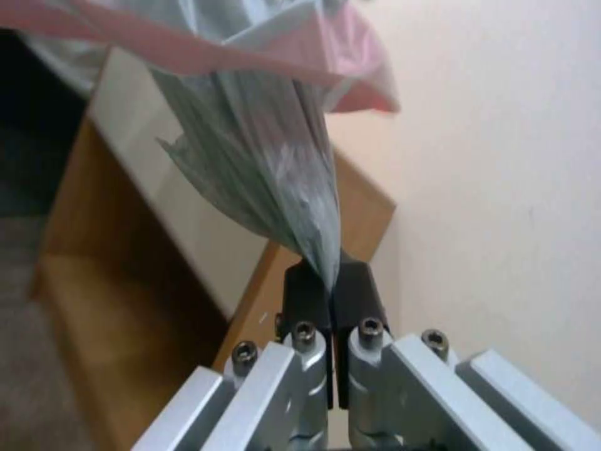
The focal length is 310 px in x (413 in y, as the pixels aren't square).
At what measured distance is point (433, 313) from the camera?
20.23 inches

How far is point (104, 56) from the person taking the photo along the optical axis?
494mm

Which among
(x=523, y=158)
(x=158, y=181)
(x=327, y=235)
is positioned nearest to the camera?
(x=327, y=235)

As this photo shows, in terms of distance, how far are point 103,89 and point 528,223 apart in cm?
65.8

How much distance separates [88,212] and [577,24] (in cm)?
82.1

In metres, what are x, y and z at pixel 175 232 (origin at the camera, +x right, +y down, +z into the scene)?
(-0.147, 0.004, 0.356)

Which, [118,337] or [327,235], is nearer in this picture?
[327,235]

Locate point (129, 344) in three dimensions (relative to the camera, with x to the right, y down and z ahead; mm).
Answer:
(-275, 142, 485)

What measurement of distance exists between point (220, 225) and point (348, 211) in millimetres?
156

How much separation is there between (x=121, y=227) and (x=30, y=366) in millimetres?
221

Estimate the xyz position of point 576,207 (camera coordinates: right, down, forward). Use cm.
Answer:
(40.1, -2.1, 43.4)

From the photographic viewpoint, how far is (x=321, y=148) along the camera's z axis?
0.115 metres

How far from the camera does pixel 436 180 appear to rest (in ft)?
1.726

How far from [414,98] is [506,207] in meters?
0.207

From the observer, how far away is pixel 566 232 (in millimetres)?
438

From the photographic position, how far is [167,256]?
2.293 feet

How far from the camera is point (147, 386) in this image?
448mm

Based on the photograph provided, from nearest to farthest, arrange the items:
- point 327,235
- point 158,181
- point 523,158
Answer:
point 327,235 → point 158,181 → point 523,158

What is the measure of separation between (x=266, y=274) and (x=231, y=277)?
0.040 metres

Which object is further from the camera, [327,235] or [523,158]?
[523,158]

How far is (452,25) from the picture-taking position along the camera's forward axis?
20.86 inches

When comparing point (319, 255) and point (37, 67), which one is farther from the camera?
point (37, 67)

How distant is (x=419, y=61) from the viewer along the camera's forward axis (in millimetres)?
553
